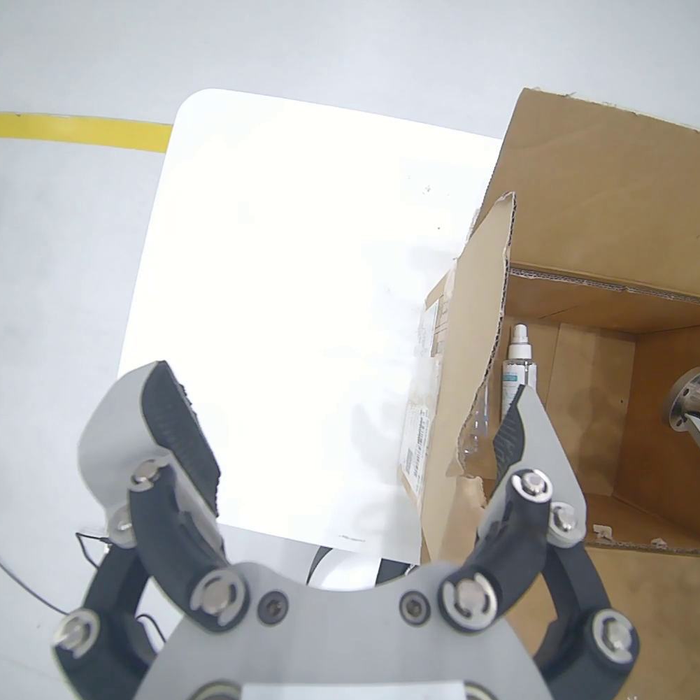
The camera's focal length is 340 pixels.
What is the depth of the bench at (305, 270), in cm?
46.8
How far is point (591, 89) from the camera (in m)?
1.061
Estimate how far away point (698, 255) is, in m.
0.255
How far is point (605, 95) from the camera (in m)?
1.061
